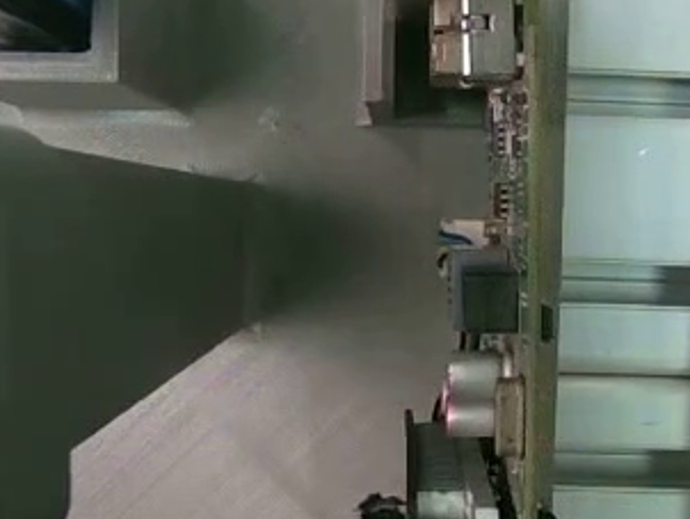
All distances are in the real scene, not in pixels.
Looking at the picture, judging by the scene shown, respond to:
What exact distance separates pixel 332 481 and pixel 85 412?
12.6 cm

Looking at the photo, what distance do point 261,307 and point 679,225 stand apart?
0.090 m

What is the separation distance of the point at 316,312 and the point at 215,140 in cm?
4.1

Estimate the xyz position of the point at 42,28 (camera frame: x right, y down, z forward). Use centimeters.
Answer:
(-4.6, -3.5, 14.0)

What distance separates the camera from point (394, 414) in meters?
0.188

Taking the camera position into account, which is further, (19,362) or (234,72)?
(234,72)

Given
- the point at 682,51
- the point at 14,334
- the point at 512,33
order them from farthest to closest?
1. the point at 682,51
2. the point at 512,33
3. the point at 14,334

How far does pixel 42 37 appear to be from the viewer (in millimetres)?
144

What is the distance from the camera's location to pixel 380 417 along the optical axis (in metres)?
0.188

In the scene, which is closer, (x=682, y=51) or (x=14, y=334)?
(x=14, y=334)

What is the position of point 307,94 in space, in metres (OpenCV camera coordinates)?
(-0.007, -0.034, 0.186)

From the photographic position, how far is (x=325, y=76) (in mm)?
185

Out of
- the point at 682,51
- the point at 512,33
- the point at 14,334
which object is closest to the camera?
the point at 14,334

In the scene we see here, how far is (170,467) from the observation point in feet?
0.630

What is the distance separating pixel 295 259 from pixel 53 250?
0.125 meters

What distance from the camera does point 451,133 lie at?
0.184m

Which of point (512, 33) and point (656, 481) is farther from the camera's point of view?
point (656, 481)

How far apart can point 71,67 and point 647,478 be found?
14.2cm

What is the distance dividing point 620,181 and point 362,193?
2.16 inches

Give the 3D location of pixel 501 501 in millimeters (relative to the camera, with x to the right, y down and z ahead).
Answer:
(21, 33, 120)

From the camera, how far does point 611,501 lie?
192 mm

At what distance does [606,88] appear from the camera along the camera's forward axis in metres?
0.187

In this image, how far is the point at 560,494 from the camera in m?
0.193
